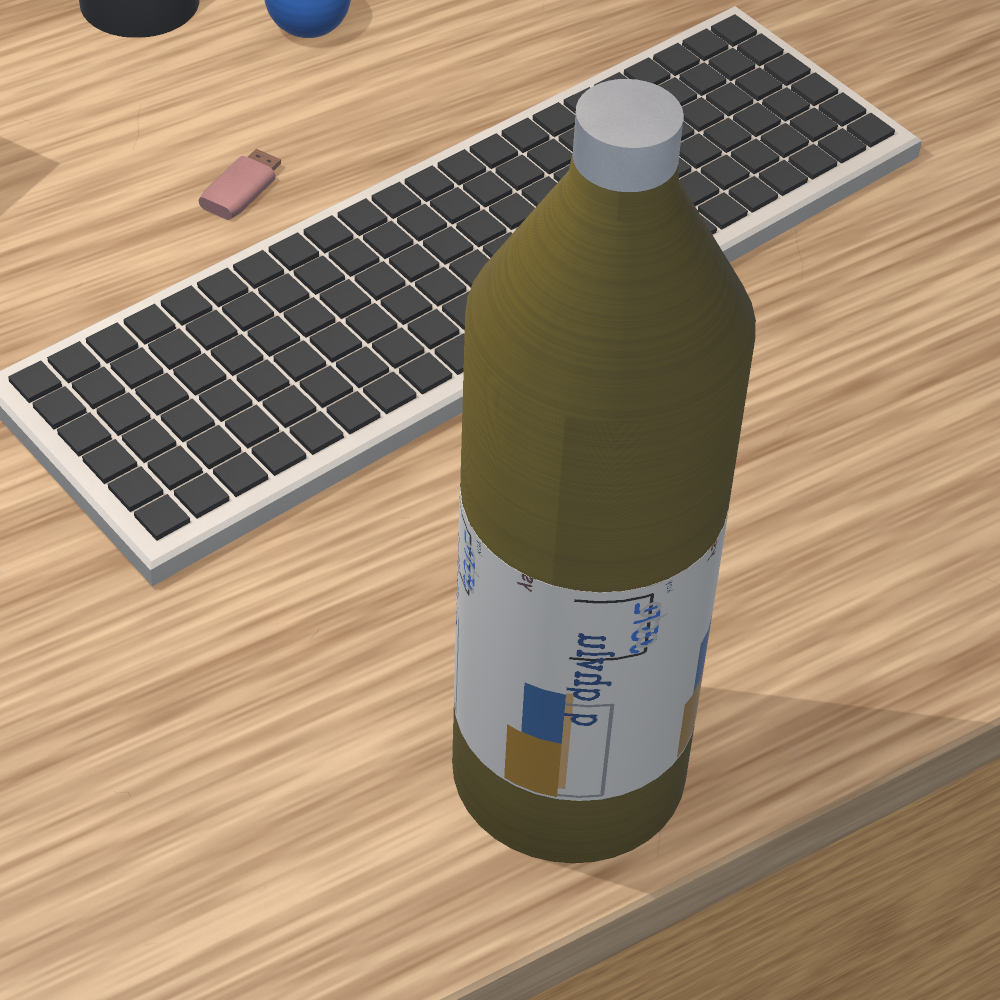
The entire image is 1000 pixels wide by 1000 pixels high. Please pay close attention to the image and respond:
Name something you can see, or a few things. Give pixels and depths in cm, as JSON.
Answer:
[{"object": "keyboard", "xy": [384, 300], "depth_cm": 103.0}]

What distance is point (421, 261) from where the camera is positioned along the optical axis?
3.437 feet

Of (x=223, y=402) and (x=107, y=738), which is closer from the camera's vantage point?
(x=107, y=738)

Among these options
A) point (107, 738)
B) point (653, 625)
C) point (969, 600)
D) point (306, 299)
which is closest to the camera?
point (653, 625)

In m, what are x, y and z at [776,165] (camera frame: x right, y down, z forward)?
(0.128, -0.155, 1.099)

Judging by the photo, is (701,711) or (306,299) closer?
(701,711)

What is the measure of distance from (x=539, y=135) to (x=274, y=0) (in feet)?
0.505

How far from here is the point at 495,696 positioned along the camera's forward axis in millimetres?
807

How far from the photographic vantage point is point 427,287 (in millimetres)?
1037

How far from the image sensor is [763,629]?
93.7 centimetres

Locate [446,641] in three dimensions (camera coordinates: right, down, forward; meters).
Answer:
(-0.021, 0.055, 0.928)

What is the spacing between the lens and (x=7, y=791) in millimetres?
875

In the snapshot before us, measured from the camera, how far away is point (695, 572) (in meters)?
0.760

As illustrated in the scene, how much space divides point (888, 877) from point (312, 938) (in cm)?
103.7

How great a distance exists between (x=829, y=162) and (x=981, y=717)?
307 mm

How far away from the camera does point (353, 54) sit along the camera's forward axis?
3.840 ft

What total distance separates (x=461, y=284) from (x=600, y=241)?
37.1 cm

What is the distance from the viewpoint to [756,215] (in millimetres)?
1079
